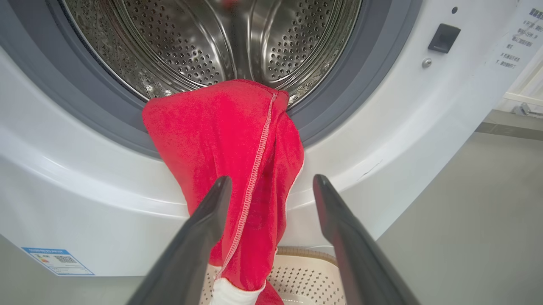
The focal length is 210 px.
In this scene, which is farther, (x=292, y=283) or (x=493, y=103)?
(x=292, y=283)

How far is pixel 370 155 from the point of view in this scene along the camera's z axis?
245 mm

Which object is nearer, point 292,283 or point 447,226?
point 292,283

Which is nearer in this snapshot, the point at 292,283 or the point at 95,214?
the point at 95,214

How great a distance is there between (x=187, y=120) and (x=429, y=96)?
9.95 inches

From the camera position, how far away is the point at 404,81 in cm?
19.5

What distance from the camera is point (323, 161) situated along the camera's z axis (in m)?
0.254

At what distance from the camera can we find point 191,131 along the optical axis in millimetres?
229

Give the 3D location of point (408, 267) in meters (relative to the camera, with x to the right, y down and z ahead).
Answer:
(0.377, 0.293, 0.554)

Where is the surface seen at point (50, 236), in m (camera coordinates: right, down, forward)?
(-0.313, 0.106, 0.273)

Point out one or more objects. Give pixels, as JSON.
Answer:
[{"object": "steel drum", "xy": [204, 46]}, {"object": "grey rubber ring", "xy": [339, 98]}]

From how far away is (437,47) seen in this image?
0.174 metres

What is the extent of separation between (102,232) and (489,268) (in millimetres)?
1017

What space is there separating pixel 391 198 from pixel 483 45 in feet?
0.596

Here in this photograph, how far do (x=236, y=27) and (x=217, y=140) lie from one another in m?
0.338

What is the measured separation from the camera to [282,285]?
0.399 meters

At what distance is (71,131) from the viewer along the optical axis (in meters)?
0.213

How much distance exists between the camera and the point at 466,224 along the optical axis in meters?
0.737
